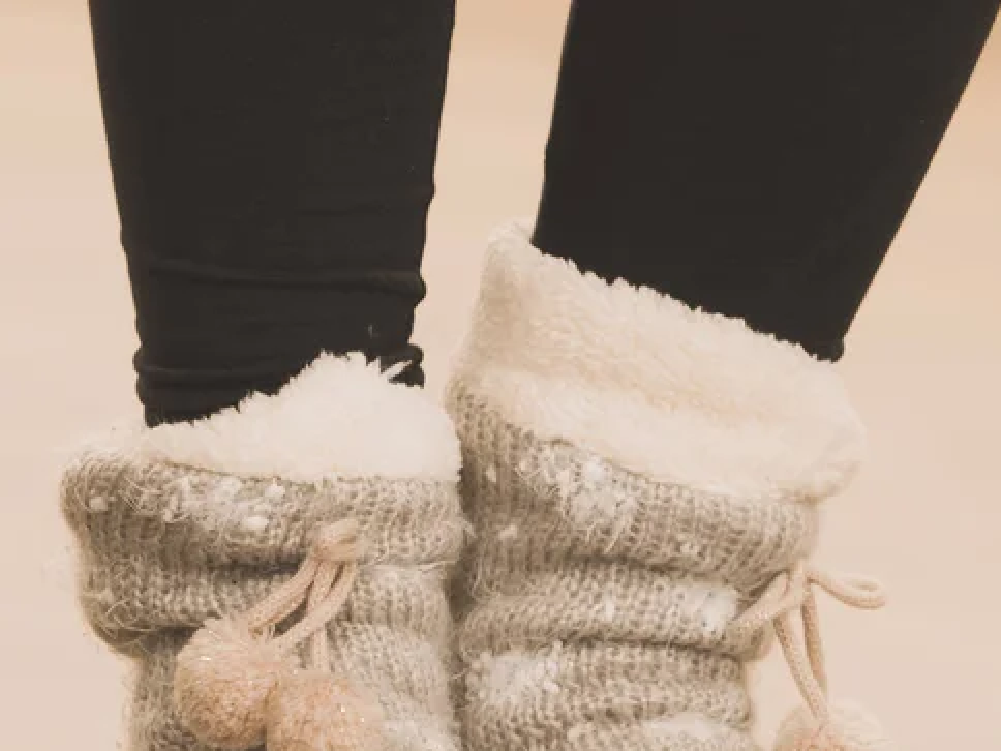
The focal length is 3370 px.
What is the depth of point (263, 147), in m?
0.890
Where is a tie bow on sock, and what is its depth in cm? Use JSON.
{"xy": [280, 689], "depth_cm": 89.2}
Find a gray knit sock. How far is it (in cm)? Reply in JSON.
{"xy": [662, 739], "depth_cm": 94.4}
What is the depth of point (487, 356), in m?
0.965
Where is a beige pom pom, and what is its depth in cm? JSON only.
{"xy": [224, 685], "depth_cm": 89.0}
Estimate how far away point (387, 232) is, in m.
0.928
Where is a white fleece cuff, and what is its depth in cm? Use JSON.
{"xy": [652, 379], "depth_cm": 94.1}
